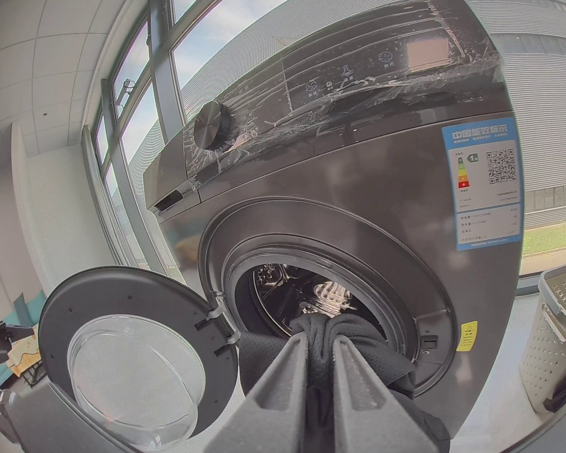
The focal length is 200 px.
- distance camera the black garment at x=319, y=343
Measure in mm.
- 78 mm.
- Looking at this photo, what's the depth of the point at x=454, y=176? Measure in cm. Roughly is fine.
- 12 cm.
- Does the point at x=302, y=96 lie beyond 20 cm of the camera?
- No.
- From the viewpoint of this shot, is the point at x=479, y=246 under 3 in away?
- No.
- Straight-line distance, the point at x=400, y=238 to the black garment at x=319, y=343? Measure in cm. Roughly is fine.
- 13 cm.
